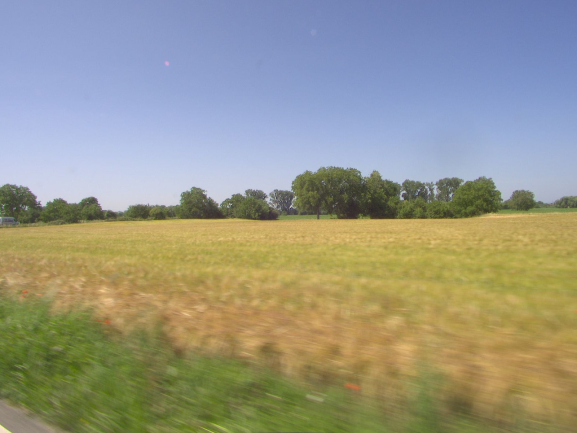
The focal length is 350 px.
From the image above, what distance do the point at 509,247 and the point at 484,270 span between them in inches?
220

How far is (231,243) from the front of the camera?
58.1 ft

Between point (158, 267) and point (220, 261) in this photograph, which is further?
point (220, 261)

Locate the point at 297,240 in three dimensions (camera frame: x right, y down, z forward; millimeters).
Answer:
(488, 1203, 18749)

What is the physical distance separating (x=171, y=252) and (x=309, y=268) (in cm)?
709

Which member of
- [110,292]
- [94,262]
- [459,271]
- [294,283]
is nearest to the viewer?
[110,292]

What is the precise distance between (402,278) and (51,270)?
8535mm

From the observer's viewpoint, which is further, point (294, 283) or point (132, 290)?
point (294, 283)

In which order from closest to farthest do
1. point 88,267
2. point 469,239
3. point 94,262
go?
1. point 88,267
2. point 94,262
3. point 469,239

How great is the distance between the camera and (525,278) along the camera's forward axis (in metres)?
7.92

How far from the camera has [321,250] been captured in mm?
13723

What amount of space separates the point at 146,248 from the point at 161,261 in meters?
4.91

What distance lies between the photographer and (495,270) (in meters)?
8.99

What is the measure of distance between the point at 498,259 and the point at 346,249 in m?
5.61

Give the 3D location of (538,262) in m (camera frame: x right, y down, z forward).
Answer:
(7.04, 1.26, 9.91)

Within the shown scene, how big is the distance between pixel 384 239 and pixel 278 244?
5.80 meters

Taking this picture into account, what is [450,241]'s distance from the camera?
1605 cm

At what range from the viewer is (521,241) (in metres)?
15.3

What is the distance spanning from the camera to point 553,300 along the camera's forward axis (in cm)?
569

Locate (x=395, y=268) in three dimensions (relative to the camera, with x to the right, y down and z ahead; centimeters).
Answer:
(290, 137, 960)

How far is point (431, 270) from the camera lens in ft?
30.4

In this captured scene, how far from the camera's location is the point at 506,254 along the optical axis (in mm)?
11794

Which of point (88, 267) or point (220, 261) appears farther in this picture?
point (220, 261)
